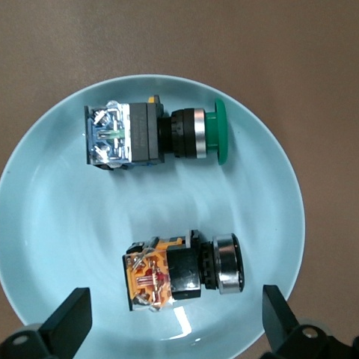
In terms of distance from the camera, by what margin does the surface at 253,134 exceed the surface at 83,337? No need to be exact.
3 cm.

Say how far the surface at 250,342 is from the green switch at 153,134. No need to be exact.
14 cm.

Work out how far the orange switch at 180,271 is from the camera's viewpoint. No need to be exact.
16 cm.

